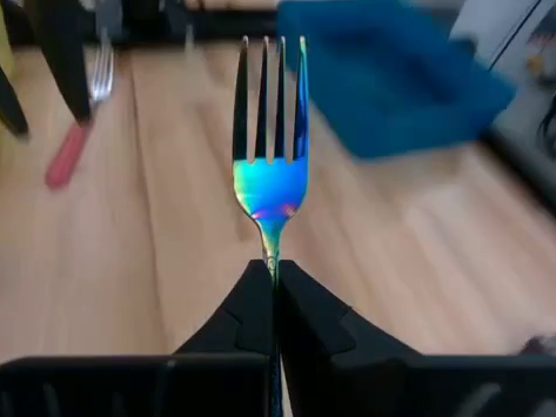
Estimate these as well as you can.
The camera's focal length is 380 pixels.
**Question:** What's the distance to the blue iridescent fork at [269, 173] from the camera position, in centimeters?
**Answer:** Looks like 10.9 centimeters.

**Question:** Point [111, 223] is how far from the camera, in centimeters?
**Answer:** Its depth is about 31.2 centimeters.

**Question:** How far back from the lens is point [434, 41], in centimeters?
**Answer:** Point [434, 41] sits about 51.3 centimeters away.

**Question:** Report the depth value at point [215, 92]. Give it in centimeters.
**Answer:** It's roughly 45.5 centimeters from the lens.

**Question:** From where the camera stands, is point [327, 361] or point [13, 154] closer?
**Answer:** That would be point [327, 361].

